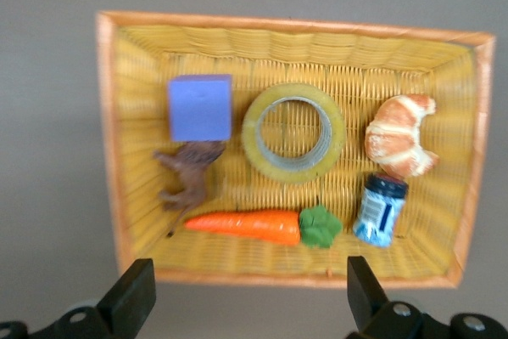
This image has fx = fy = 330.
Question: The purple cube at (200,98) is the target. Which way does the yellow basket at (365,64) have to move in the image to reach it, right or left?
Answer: Left.

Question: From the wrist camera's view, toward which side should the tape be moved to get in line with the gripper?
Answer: Left.

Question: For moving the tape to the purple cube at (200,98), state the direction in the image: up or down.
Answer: Up.

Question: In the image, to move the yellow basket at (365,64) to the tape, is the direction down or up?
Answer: Down.

